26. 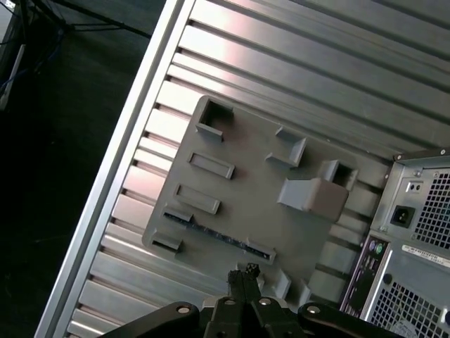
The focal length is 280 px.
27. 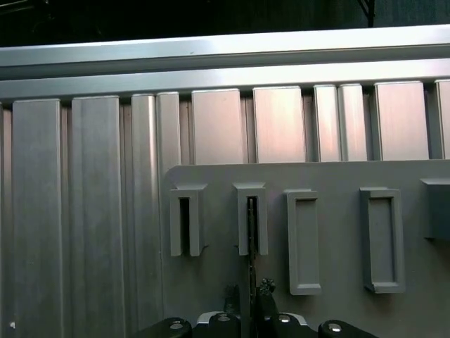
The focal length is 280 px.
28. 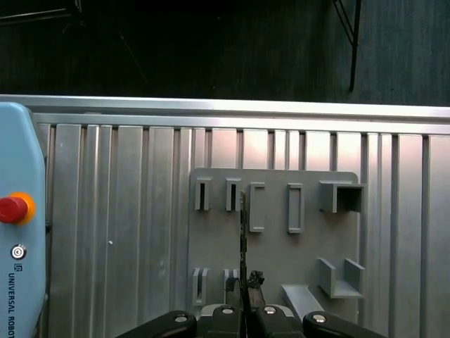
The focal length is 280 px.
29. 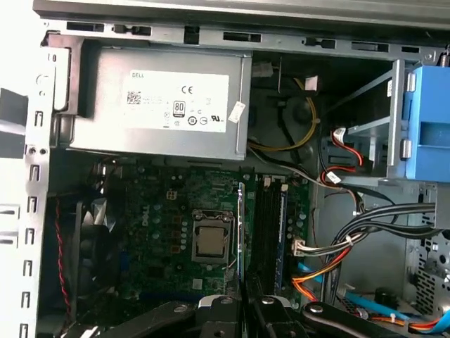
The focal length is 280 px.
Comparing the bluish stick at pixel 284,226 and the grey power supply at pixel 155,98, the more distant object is the bluish stick.
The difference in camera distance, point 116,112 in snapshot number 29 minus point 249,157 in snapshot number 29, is -5.9 in.
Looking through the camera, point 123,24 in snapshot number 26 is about 45.5 in away.
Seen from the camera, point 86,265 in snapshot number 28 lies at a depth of 13.7 in.
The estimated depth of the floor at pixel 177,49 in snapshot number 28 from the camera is 46.8 in.
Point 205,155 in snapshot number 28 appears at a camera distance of 13.9 in.
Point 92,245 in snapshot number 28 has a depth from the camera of 13.7 in.
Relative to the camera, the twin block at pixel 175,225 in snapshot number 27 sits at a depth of 5.9 in.
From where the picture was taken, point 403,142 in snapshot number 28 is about 13.9 in away.
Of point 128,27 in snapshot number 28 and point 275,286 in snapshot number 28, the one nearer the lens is point 275,286 in snapshot number 28.
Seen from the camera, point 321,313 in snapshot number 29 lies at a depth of 3.7 in.
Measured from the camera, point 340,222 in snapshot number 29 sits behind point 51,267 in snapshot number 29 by 6.4 in.
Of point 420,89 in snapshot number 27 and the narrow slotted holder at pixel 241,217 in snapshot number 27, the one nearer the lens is the narrow slotted holder at pixel 241,217 in snapshot number 27.
